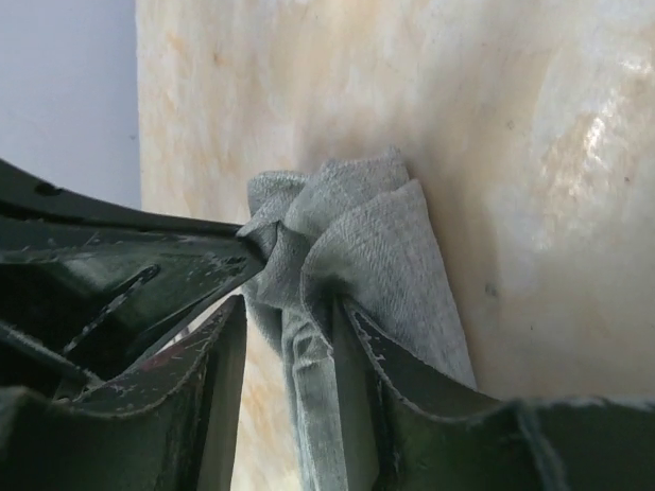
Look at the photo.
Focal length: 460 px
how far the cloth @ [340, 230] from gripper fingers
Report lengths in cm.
around 3.8 centimetres
